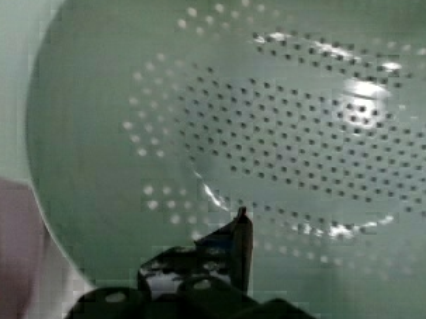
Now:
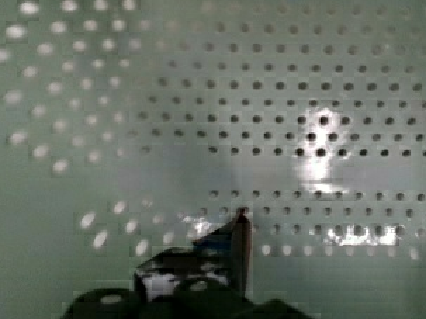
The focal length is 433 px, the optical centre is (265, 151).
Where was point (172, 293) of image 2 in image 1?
on the gripper
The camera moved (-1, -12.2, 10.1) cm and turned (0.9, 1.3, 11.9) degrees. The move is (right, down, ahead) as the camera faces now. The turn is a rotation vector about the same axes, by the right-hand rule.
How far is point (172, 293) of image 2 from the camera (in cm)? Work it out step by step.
In image 1: it moves with the camera, so can't triangulate
Depth ~ 10.5 cm
